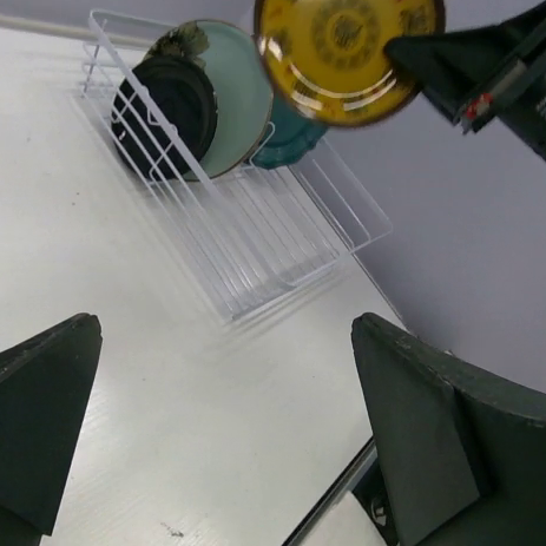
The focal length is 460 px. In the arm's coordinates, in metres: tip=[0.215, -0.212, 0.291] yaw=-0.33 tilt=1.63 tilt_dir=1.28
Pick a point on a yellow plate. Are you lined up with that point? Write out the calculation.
Yellow plate: pixel (323, 30)
Going straight down, the gripper lands at: (19, 519)
Error right in the picture: about 0.068 m
Error up in the picture: about 0.301 m
Picture right, in the arm's axes = (cos(yaw), sin(yaw)) = (cos(-0.33), sin(-0.33)) = (0.946, -0.324)
Picture up, in the arm's axes = (-sin(yaw), cos(yaw)) = (0.324, 0.946)
Move = error right * picture right + error up * picture up = 0.068 * (0.946, -0.324) + 0.301 * (0.324, 0.946) = (0.162, 0.263) m
New position = tip + move = (0.215, -0.212) + (0.162, 0.263) = (0.377, 0.051) m
Length of the move = sqrt(0.162^2 + 0.263^2) = 0.309 m
Lined up (within 0.02 m)? 0.309 >= 0.02, so no
